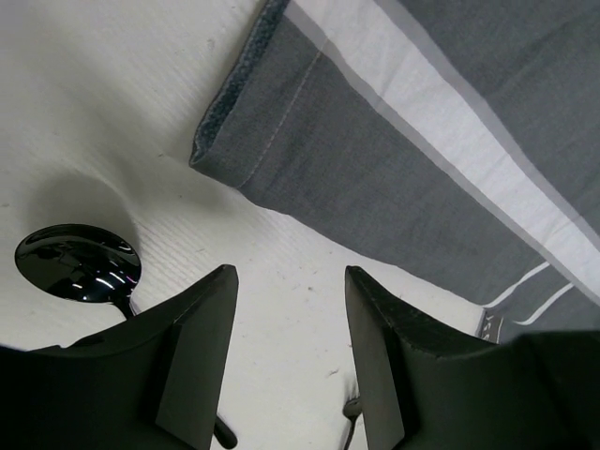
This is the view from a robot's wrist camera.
<question>How far is the surface at x=362, y=133 from me, looking through this camera?
a: 7in b: 4in c: 11in</question>
<answer>a</answer>
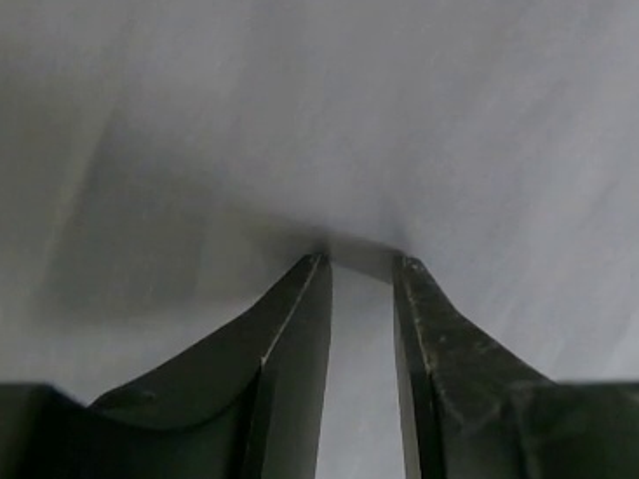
<question>How far is the surface at x=115, y=84 from me, looking through this camera?
a: 3in b: 5in</question>
<answer>b</answer>
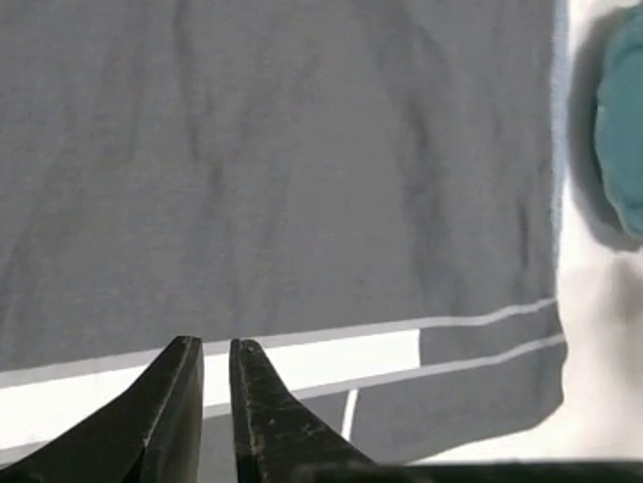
<question>How far is the surface at x=462, y=63 from me, looking through this camera?
a: 10in b: 6in c: 4in d: 18in</question>
<answer>d</answer>
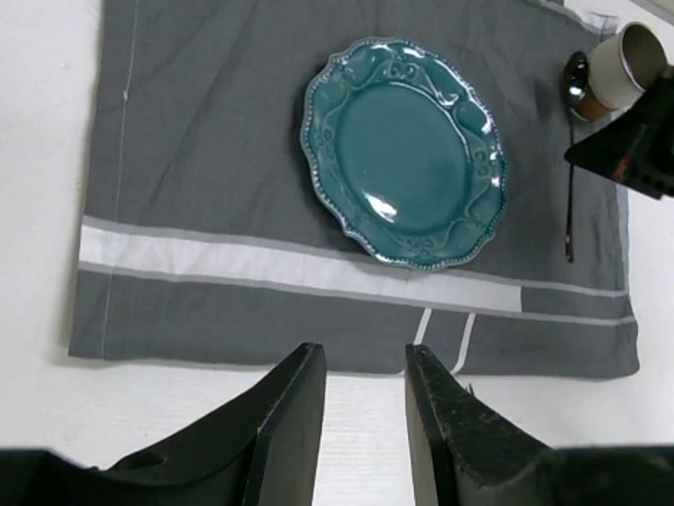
<question>How far is the surface at x=397, y=201 from me, looking through this camera?
a: 8in b: 6in c: 13in d: 19in</question>
<answer>d</answer>
